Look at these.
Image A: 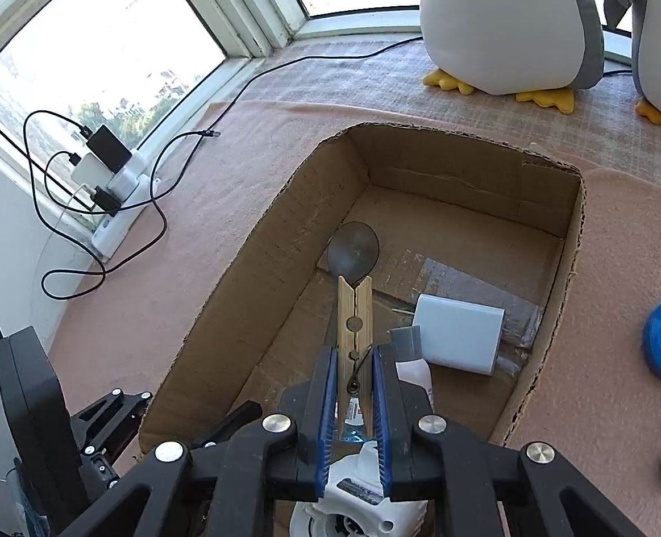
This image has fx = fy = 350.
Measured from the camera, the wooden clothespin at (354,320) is 4.8 in away.
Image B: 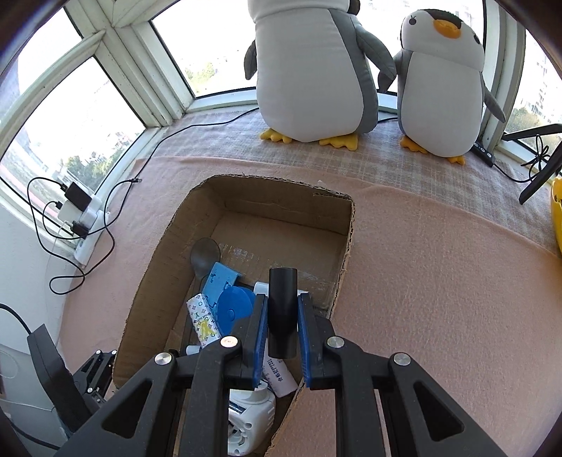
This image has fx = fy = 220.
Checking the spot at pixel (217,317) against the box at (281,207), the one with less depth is the spot at pixel (217,317).
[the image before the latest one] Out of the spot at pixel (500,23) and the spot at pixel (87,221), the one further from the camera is the spot at pixel (87,221).
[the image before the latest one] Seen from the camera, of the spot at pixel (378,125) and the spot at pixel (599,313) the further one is the spot at pixel (378,125).
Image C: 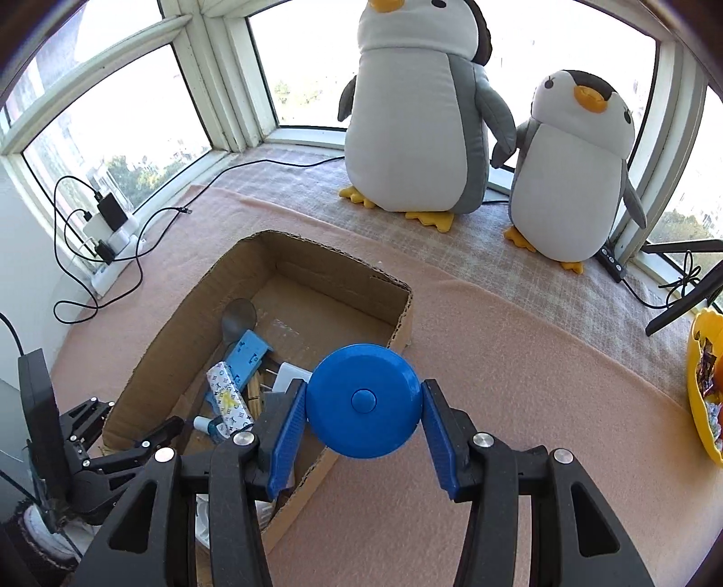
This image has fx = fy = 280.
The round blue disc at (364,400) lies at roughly 4.3 in from the camera.
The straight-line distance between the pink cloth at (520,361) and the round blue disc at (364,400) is 6.7 in.
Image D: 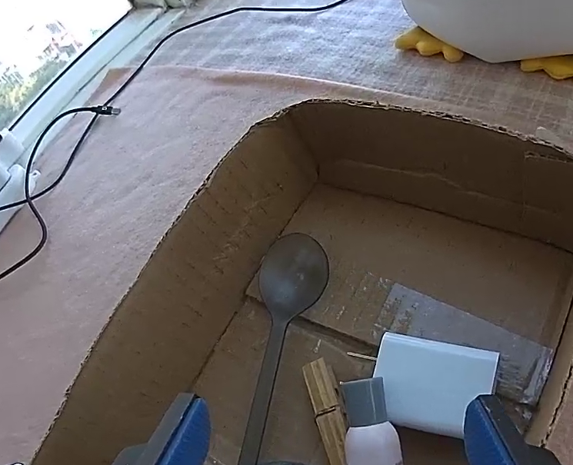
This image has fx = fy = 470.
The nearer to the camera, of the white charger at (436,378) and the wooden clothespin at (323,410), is the white charger.
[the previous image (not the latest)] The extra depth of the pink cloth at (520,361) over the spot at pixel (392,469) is 1.1 in.
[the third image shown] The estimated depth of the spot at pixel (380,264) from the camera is 11.0 in.
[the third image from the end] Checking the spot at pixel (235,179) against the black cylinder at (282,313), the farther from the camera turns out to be the spot at pixel (235,179).
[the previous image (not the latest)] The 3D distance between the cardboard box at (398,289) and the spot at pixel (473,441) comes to 5.1 in.
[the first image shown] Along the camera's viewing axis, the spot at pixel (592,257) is 6.9 in out.
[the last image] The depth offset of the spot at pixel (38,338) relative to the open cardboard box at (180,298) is 3.5 in.
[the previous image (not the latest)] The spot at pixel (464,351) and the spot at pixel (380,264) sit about 4.7 in from each other.
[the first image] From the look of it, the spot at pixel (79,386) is 13.0 in from the camera.
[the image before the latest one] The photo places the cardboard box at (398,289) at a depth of 7.5 in.
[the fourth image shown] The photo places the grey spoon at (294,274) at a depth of 9.0 in.
